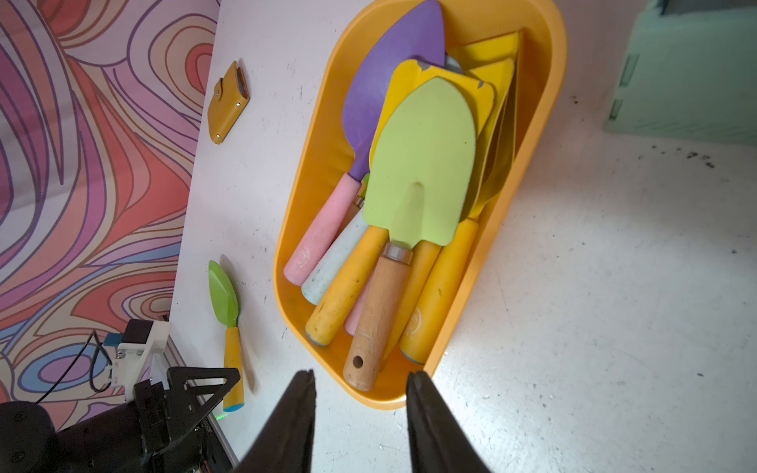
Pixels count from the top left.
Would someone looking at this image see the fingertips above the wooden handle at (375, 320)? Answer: no
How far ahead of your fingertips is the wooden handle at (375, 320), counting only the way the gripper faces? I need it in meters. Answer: approx. 0.070 m
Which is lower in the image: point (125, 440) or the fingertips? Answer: point (125, 440)
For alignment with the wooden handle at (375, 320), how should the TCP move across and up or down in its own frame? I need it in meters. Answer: right 0.005 m; down 0.036 m
